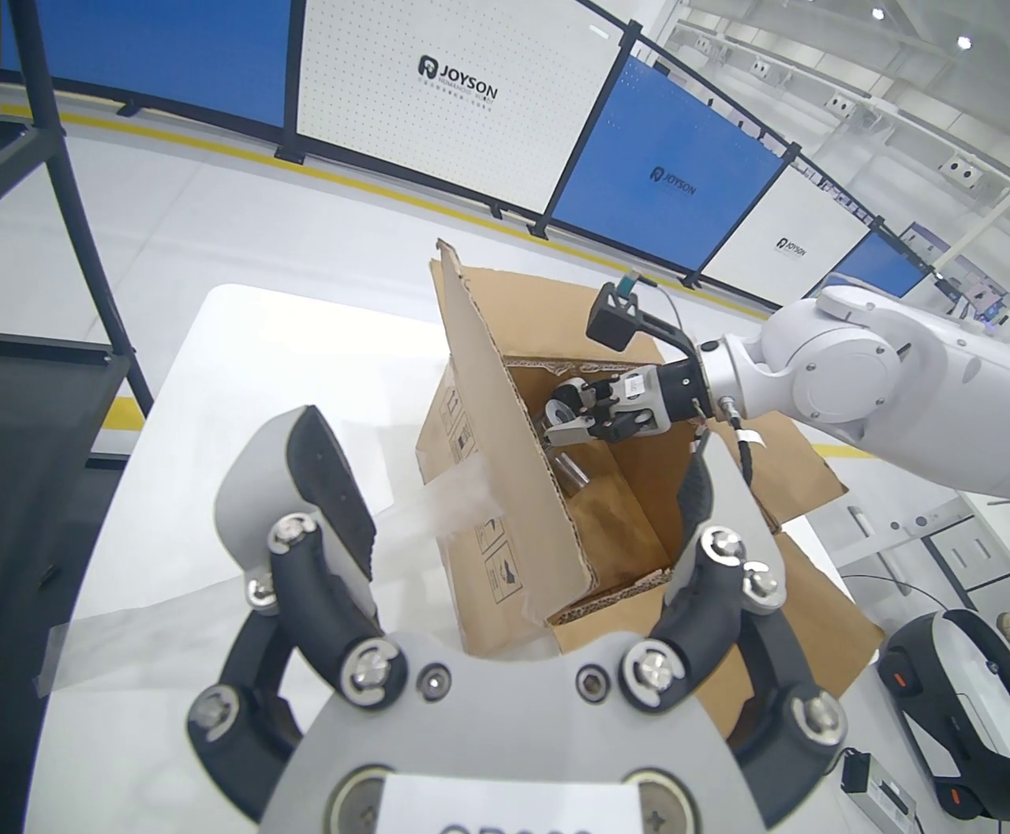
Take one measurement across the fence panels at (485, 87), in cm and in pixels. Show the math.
Real size ≈ 142.5 cm
Opposite edges: (303, 33), (588, 118)
Apparent size = √((588 − 303)² + (118 − 33)²) = 297 px
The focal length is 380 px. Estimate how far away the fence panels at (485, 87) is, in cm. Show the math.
Distance = focal length × real size / apparent size = 380 × 142.5 / 297 = 182.3 cm
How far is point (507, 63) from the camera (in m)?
1.760
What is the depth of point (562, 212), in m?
2.444
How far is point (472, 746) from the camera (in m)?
0.052
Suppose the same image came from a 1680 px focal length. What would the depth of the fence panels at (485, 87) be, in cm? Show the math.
Distance = focal length × real size / apparent size = 1680 × 142.5 / 297 = 806.1 cm
